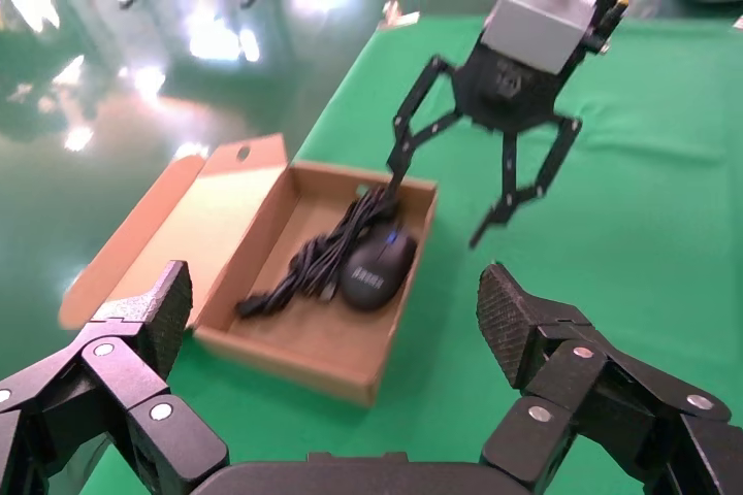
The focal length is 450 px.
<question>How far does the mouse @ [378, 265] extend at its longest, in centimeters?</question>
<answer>Maybe 10.5 cm.</answer>
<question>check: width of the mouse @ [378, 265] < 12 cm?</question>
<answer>yes</answer>
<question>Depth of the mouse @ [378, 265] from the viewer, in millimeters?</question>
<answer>The mouse @ [378, 265] sits about 470 mm away.</answer>
